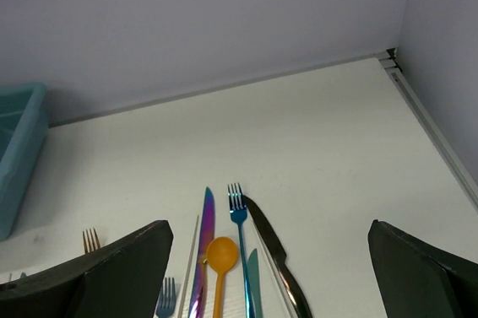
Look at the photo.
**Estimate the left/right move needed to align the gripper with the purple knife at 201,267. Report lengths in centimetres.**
left 9

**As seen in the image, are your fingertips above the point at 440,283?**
Yep.

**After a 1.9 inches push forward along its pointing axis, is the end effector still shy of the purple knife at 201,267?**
Yep.

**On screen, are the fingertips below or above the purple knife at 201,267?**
Above.

